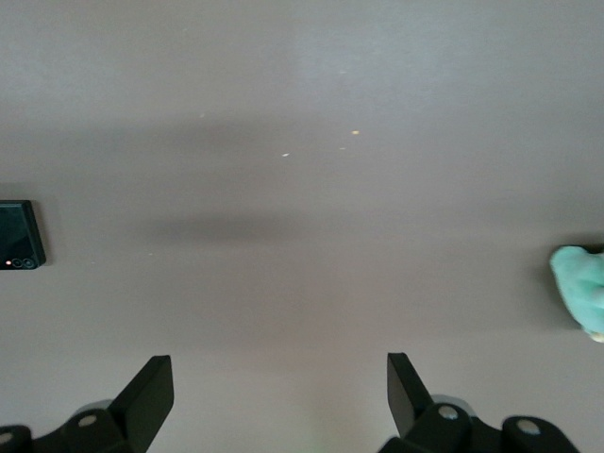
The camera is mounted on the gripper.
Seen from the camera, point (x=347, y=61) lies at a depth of 0.373 m.
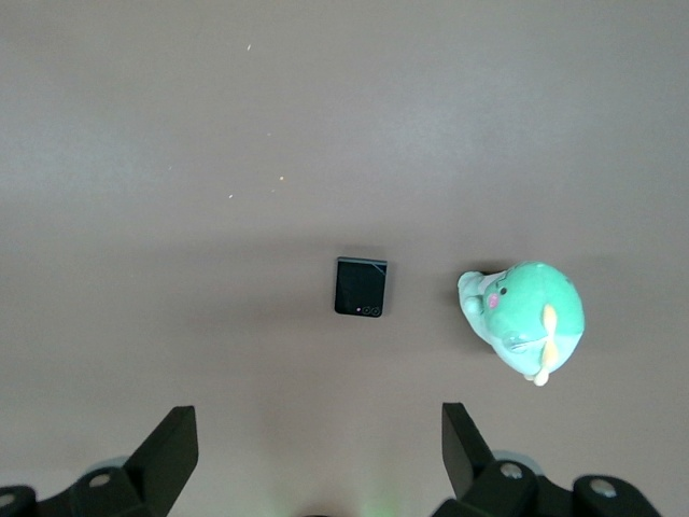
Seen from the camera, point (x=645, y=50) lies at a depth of 0.518 m.
